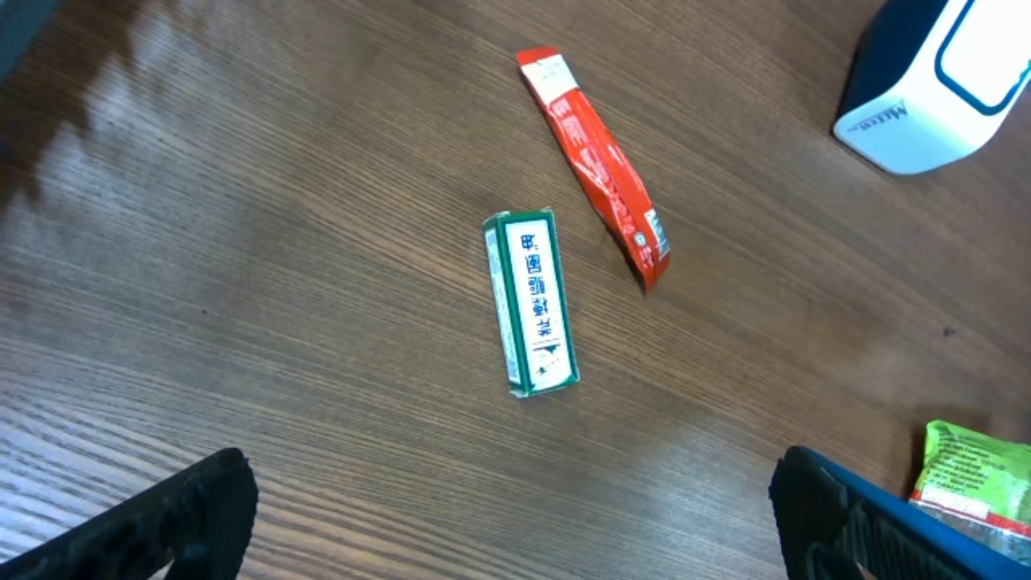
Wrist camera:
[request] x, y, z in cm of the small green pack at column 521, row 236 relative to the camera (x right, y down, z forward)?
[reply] (0.2, -2.9, 27.1)
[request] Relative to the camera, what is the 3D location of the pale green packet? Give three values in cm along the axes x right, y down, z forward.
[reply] (34.0, 15.0, 38.7)
